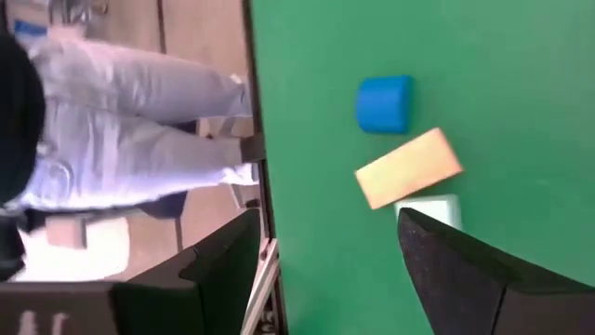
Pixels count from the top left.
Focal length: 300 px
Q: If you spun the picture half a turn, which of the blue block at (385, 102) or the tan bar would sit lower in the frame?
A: the blue block
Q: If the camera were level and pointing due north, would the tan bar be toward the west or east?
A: east
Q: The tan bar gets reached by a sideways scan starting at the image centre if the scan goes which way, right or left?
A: right
